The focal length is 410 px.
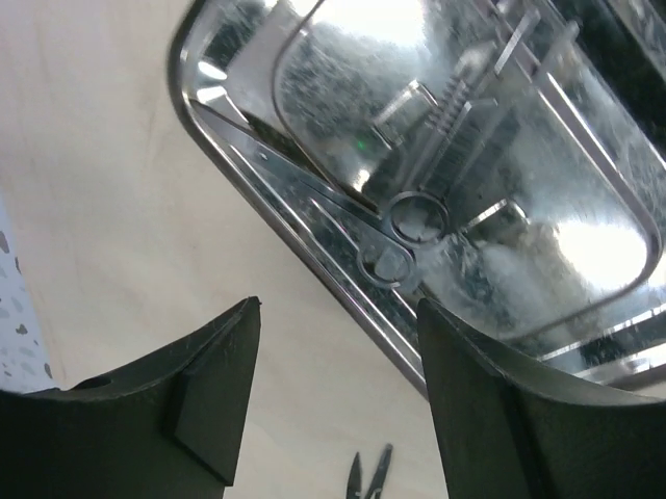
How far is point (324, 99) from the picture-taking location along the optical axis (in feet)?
0.581

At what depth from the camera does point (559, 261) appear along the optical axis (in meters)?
0.172

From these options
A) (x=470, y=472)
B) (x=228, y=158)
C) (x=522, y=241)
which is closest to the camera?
(x=470, y=472)

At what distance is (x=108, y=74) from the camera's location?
0.212 m

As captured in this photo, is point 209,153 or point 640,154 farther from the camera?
point 209,153

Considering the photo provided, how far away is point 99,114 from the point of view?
22.6 centimetres

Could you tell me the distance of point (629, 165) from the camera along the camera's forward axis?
0.486ft

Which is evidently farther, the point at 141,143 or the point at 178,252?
the point at 178,252

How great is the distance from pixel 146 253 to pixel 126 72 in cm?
10.8

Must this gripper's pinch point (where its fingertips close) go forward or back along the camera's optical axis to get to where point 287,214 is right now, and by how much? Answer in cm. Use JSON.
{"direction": "forward", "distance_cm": 5.9}

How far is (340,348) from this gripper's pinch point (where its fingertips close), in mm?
95

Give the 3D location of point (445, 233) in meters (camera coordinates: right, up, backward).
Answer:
(0.047, 0.010, -0.184)

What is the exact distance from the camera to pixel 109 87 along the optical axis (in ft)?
0.707

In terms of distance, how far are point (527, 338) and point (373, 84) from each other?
0.442ft

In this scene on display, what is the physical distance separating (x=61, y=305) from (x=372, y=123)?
0.300 m

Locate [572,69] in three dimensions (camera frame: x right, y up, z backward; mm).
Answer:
(81, 65, -142)

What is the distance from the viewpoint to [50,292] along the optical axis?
0.325 metres

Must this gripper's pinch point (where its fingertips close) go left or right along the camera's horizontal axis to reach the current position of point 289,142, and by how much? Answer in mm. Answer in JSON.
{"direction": "left", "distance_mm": 23}

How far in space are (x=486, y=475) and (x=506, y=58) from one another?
0.137m

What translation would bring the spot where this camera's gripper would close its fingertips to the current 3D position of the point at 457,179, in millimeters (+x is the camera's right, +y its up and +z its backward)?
(50, 50, -23)

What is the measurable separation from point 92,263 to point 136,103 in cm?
13.3

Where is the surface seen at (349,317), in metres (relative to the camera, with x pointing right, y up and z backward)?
(0.004, -0.034, -0.225)

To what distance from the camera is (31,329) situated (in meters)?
0.363

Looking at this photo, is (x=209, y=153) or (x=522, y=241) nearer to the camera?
(x=522, y=241)

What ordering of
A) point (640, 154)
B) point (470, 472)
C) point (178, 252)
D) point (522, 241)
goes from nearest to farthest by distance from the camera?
point (470, 472) < point (640, 154) < point (522, 241) < point (178, 252)

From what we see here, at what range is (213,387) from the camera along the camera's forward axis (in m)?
0.095

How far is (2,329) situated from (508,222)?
453 millimetres
